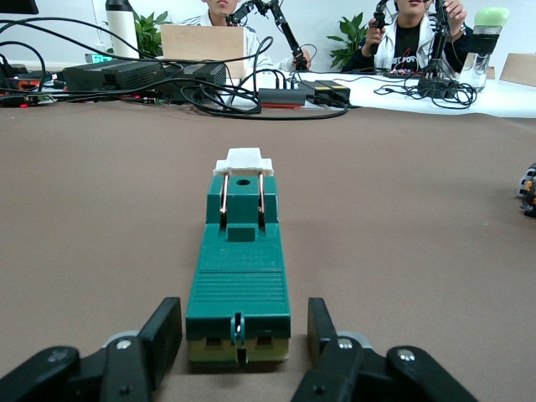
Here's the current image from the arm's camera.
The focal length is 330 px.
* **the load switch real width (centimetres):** 4.2
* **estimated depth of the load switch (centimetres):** 15.6
